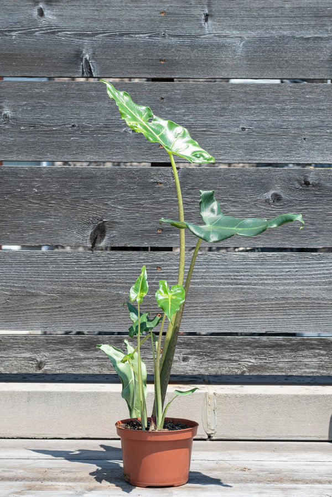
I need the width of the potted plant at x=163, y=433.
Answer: About 0.37 meters.
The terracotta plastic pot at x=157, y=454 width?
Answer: About 0.13 meters.
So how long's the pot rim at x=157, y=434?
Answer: About 0.15 meters.
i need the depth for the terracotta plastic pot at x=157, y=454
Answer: About 1.43 meters.
